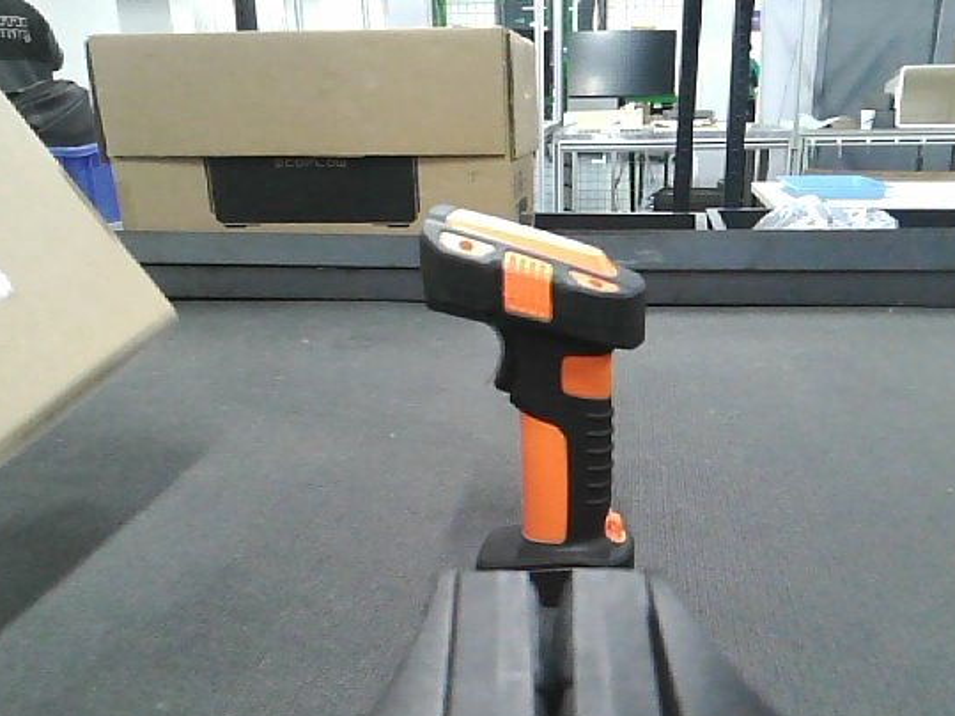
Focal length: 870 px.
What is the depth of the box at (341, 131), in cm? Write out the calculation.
Real span ≈ 50.4 cm
Endpoints: (105, 136), (539, 127)
Apparent span = √((539 - 105)² + (136 - 127)²) = 434 px
Depth = focal length × real span / apparent span = 870 × 50.4 / 434 = 101.0 cm
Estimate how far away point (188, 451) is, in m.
0.615
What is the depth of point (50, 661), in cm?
38.7
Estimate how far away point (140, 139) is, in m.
1.014
